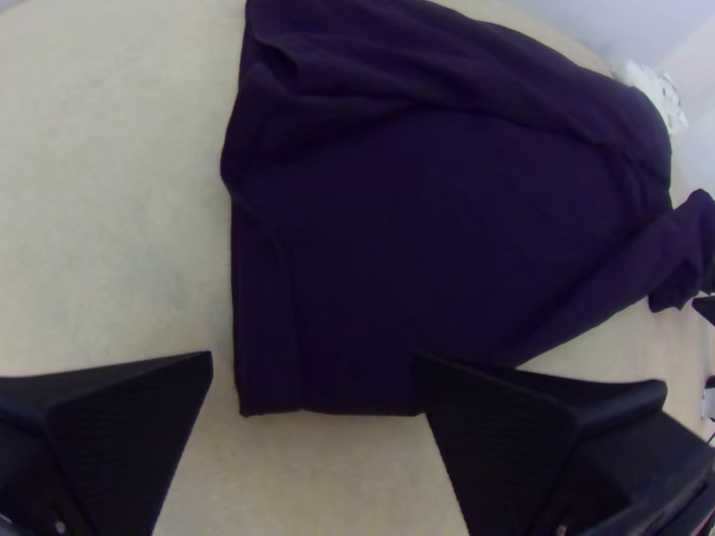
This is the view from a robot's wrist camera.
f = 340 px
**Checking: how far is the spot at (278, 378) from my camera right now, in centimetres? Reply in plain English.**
The camera is separated from the spot at (278, 378) by 13.3 centimetres.

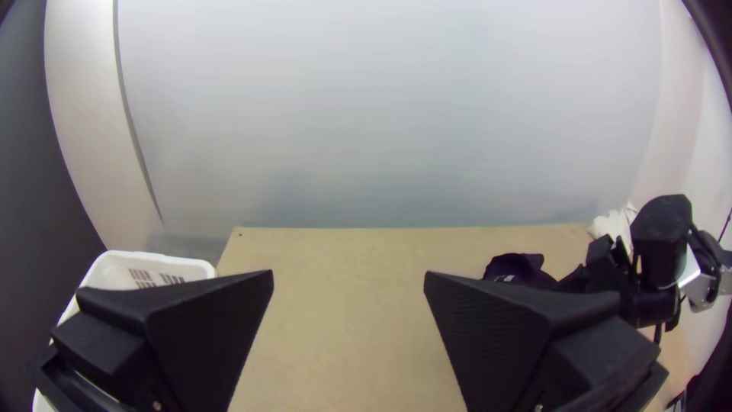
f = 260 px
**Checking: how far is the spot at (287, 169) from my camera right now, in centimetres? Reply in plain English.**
The camera is separated from the spot at (287, 169) by 63.4 centimetres.

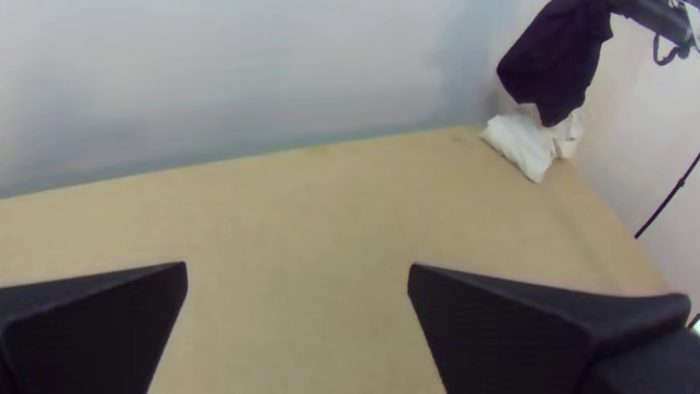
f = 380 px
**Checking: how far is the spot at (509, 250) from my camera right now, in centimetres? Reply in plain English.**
The camera is separated from the spot at (509, 250) by 57.7 centimetres.

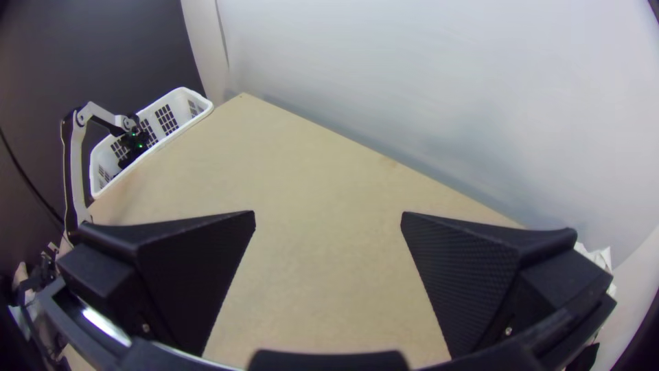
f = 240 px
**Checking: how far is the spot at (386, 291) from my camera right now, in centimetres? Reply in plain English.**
The camera is separated from the spot at (386, 291) by 32.6 centimetres.

